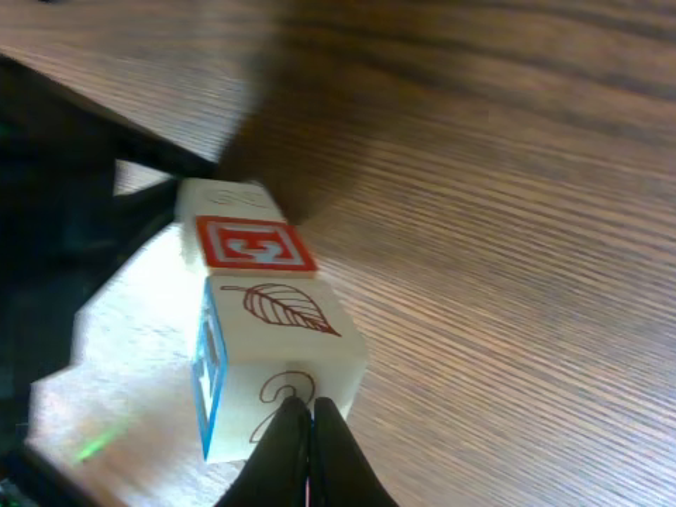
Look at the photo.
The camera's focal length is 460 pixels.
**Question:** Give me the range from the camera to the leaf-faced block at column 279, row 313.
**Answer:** 0.097 m.

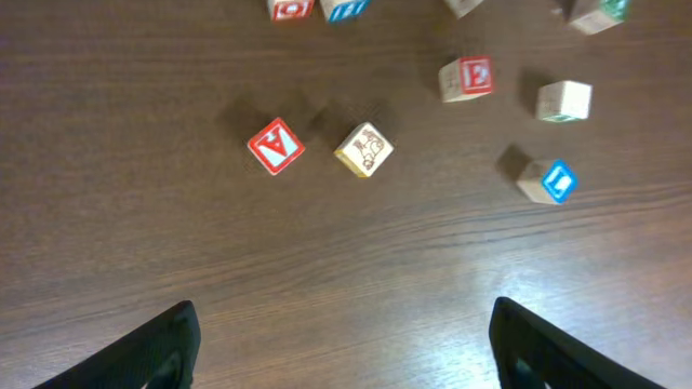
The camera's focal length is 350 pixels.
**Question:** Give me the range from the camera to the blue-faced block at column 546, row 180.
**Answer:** 0.311 m.

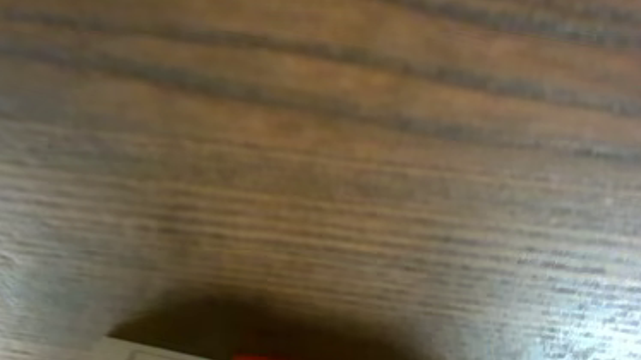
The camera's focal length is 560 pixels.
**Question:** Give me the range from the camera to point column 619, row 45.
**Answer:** 0.110 m.

